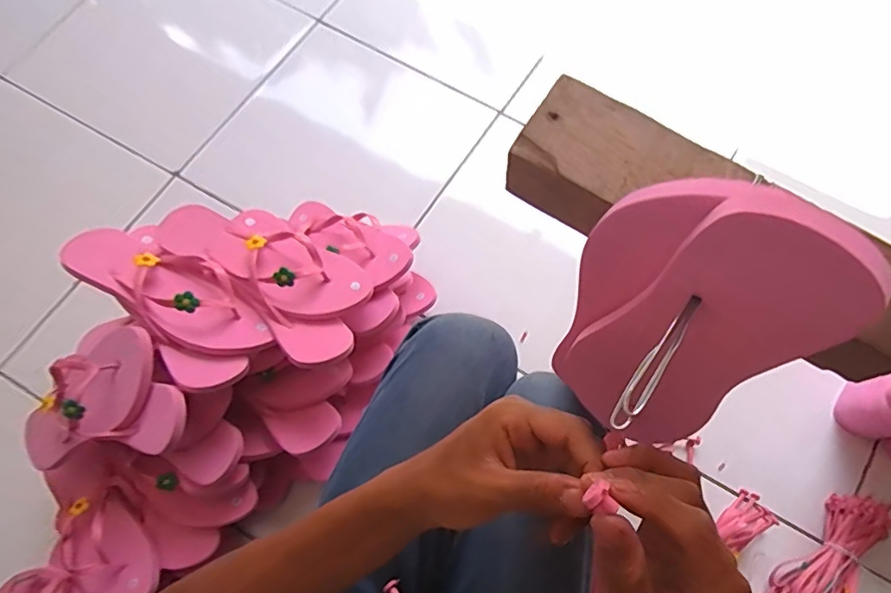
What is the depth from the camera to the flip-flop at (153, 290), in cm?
61.3
